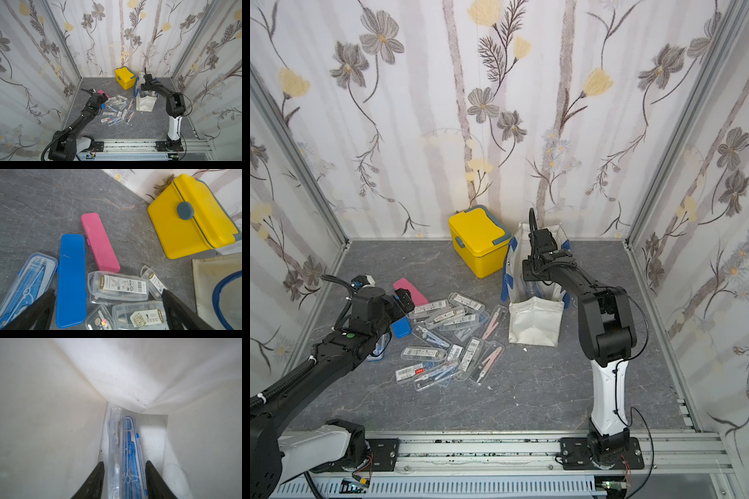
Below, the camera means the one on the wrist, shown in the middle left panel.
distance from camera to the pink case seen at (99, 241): 0.254 m
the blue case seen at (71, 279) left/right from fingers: left: 0.068 m
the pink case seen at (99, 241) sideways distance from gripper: left: 0.020 m
